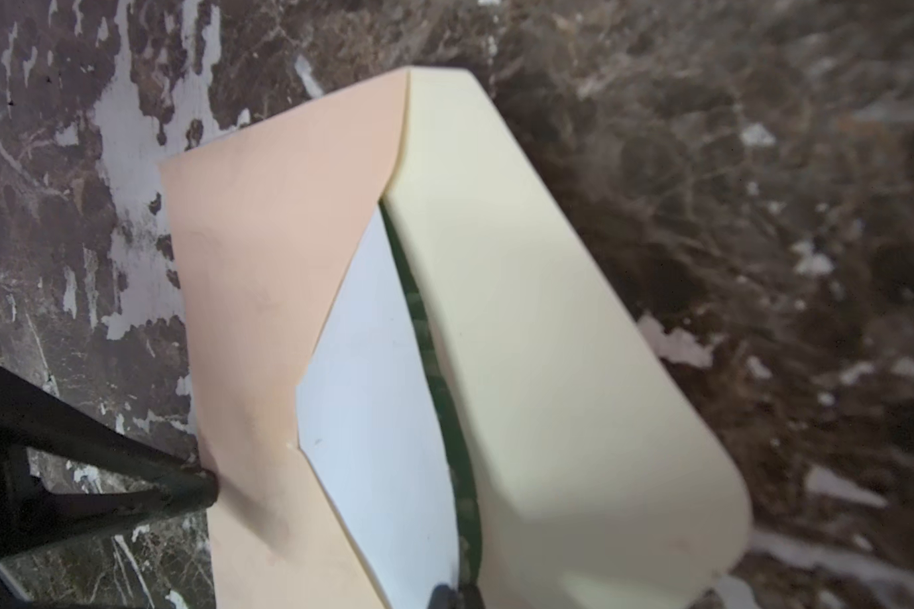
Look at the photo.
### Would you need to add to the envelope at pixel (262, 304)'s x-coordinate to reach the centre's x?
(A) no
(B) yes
B

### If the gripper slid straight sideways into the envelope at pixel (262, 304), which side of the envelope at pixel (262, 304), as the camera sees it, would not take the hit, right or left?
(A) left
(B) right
A

